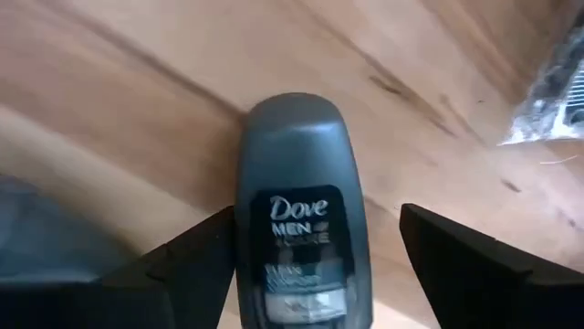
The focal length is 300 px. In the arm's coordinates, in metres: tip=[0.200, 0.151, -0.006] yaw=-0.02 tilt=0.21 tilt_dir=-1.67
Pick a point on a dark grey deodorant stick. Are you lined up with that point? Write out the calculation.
Dark grey deodorant stick: at (303, 246)
Where the gripper would land: (326, 215)
Gap right in the picture ≈ -0.009 m
Gap up in the picture ≈ 0.012 m (measured parallel to the ground, though from here the point appears below the landing spot)
Picture right, in the arm's axes = (cos(yaw), sin(yaw)) = (cos(-0.02), sin(-0.02)) = (1.000, -0.020)
Picture up, in the arm's axes = (-sin(yaw), cos(yaw)) = (0.020, 1.000)
Move = gap right × picture right + gap up × picture up = -0.009 × (1.000, -0.020) + 0.012 × (0.020, 1.000) = (-0.009, 0.012) m
Target = tip + move = (0.200, 0.151) + (-0.009, 0.012) = (0.191, 0.163) m
Length of the move = √((-0.009)² + 0.012²) = 0.015 m
Lined up (within 0.02 m)? 0.015 < 0.02, so yes
